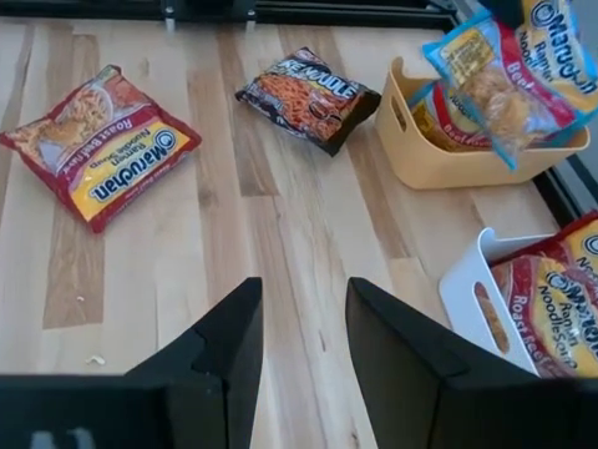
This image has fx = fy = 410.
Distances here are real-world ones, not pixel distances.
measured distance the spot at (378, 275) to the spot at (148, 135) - 0.261 m
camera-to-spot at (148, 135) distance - 0.381 m
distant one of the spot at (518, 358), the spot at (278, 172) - the spot at (278, 172)
